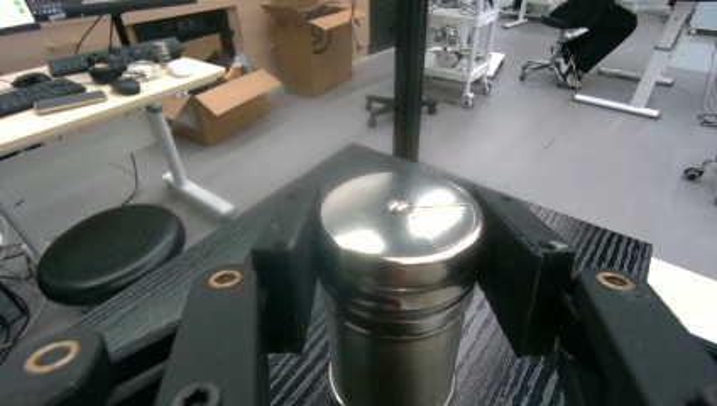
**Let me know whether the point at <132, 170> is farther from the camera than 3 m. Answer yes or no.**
no

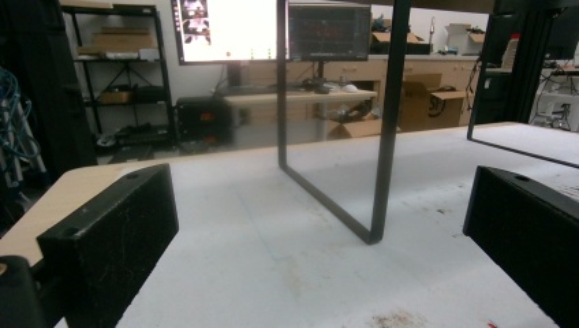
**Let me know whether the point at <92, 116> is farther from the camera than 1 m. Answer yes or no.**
yes

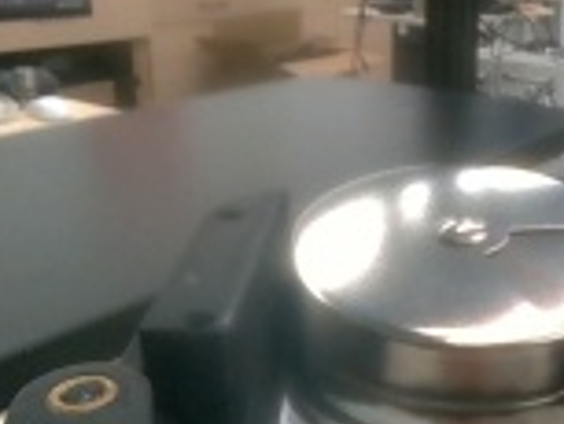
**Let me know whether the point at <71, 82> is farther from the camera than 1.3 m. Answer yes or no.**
yes

